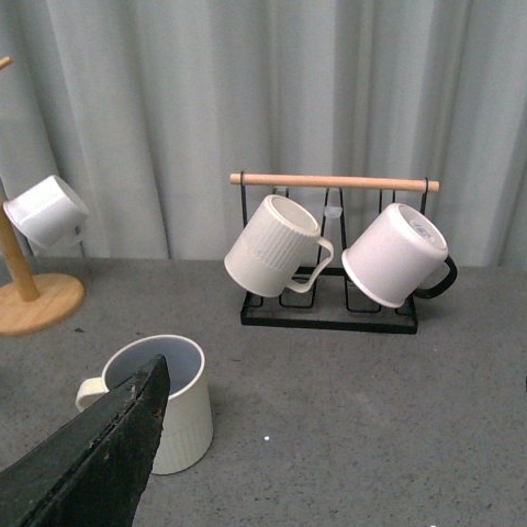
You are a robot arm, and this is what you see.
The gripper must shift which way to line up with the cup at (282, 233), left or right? I'd say left.
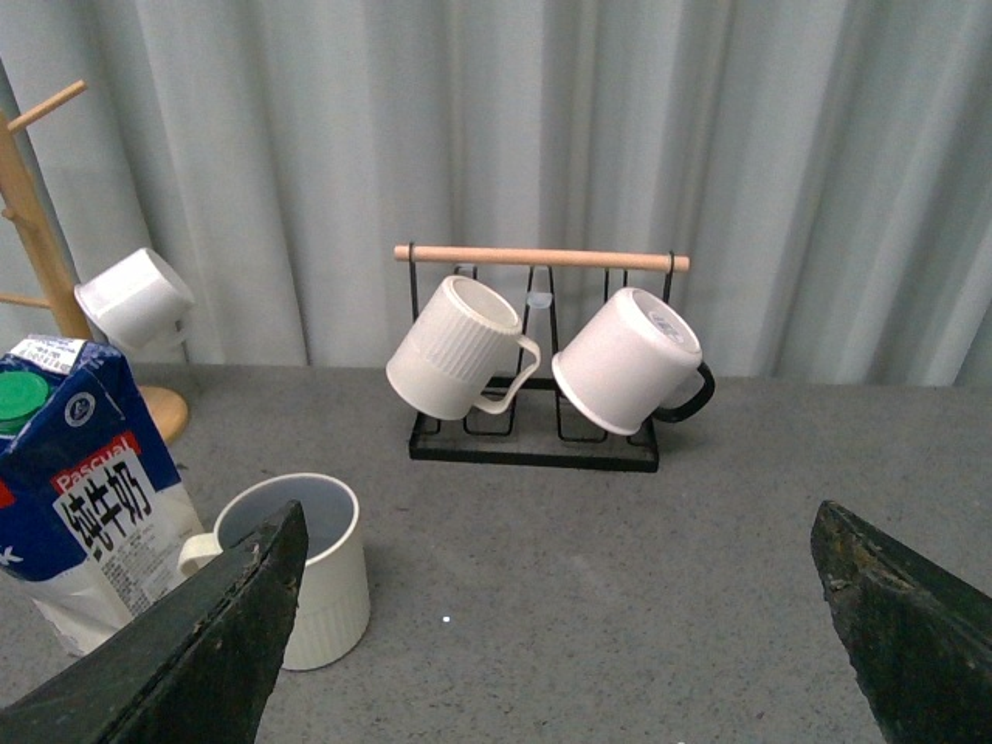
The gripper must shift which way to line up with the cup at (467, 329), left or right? I'd say left.
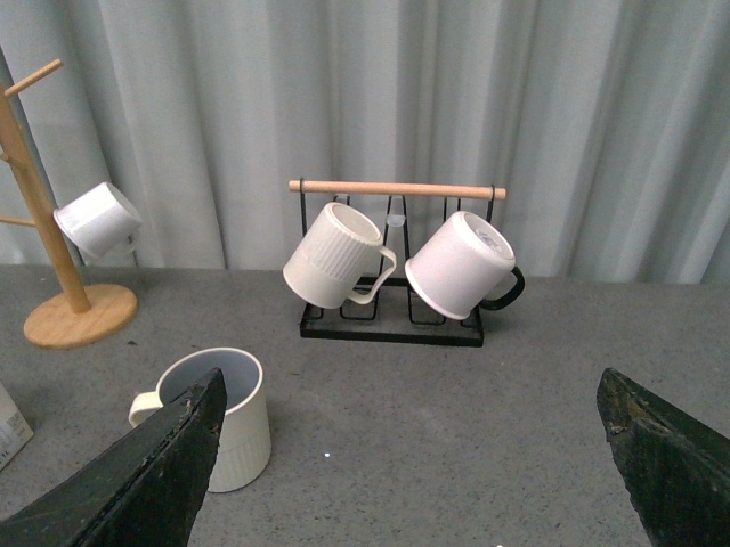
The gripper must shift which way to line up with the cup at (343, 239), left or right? I'd say left.
